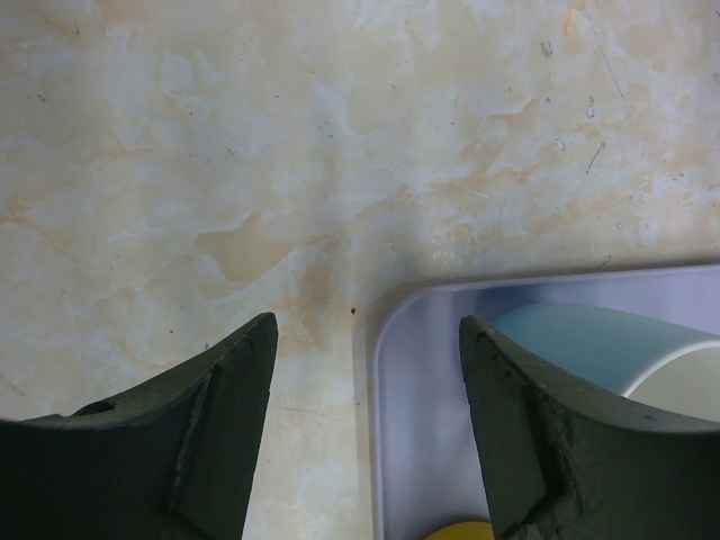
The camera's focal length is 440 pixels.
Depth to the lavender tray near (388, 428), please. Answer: 22.1 cm.
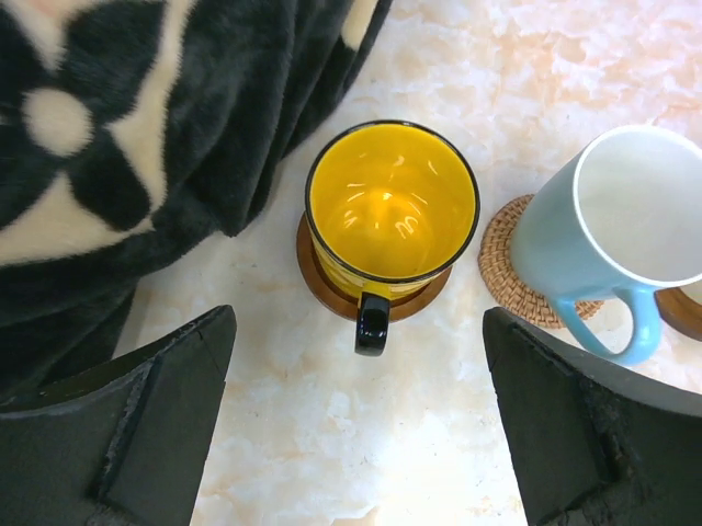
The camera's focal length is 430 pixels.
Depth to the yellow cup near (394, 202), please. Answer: 29.4 cm.
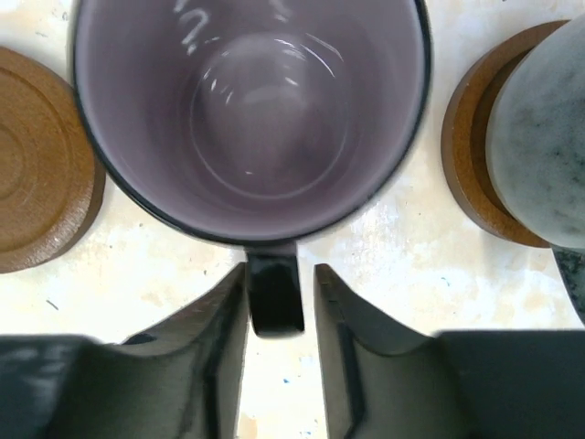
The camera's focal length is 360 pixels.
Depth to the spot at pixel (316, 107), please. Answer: 16.7 cm.
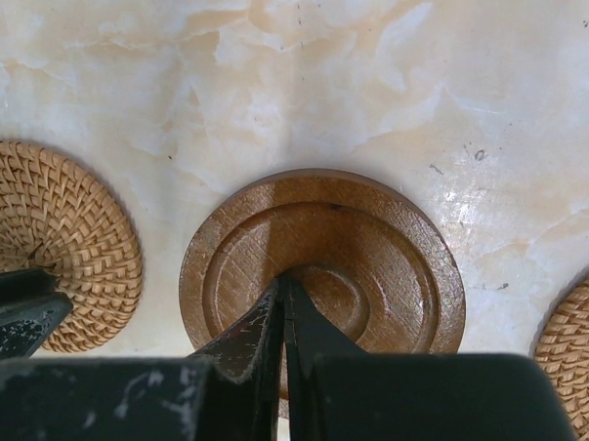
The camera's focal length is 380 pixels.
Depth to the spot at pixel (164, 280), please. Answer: 16.4 cm.
